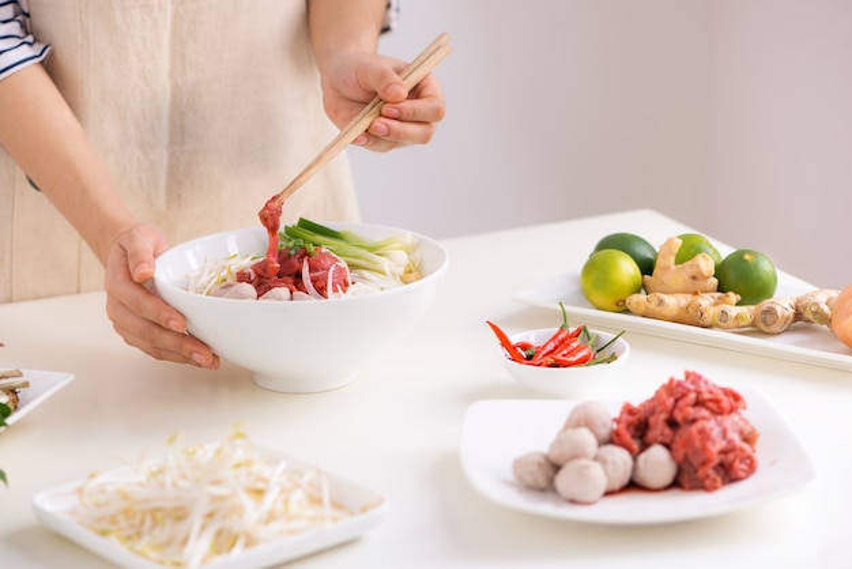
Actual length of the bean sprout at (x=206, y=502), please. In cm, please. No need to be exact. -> 16 centimetres
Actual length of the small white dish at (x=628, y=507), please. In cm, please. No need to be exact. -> 23 centimetres
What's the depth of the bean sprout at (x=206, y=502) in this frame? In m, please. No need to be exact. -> 1.09 metres
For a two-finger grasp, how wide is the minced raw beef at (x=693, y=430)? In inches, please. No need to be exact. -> 4 inches
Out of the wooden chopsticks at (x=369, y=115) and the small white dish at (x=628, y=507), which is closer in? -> the small white dish
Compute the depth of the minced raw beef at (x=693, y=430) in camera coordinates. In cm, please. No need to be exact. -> 114 centimetres
